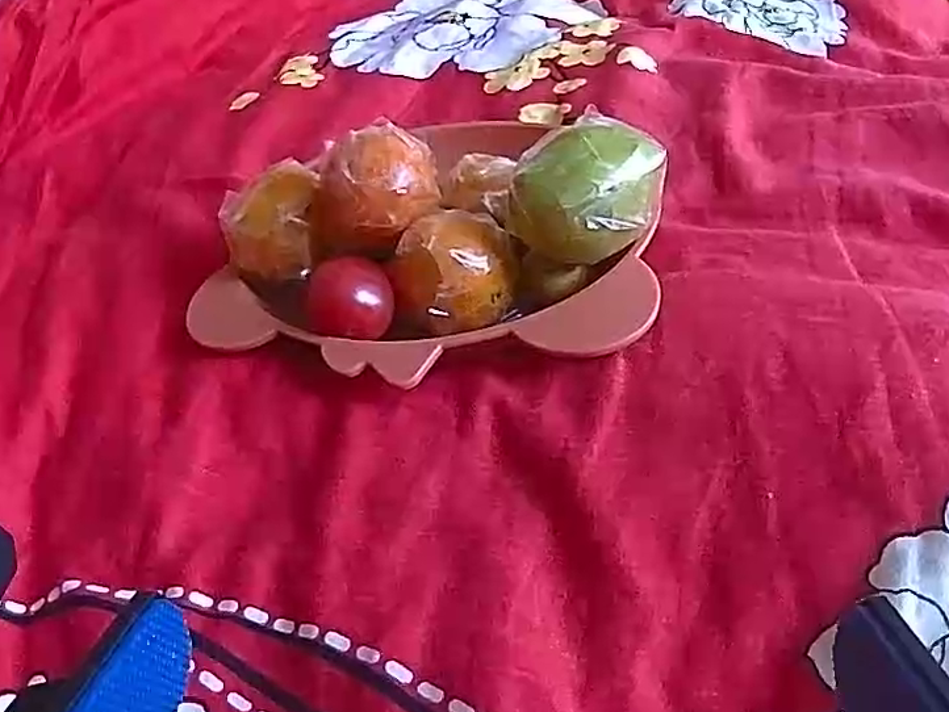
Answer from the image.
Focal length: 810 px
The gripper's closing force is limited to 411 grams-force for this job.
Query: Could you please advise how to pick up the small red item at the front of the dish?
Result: Grip it gently around its sides so that it isn't squashed or bruised.
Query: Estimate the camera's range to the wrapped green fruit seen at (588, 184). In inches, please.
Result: 9.2in
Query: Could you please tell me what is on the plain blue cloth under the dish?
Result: The cloth is actually red and floral.
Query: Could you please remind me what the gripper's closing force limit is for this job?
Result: The closing force limit is 411 grams-force.
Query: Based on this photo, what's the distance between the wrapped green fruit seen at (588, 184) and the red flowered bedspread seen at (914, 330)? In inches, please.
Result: 4.2in
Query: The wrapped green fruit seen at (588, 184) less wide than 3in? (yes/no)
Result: yes
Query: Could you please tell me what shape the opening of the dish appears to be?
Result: The opening of the dish looks oval.
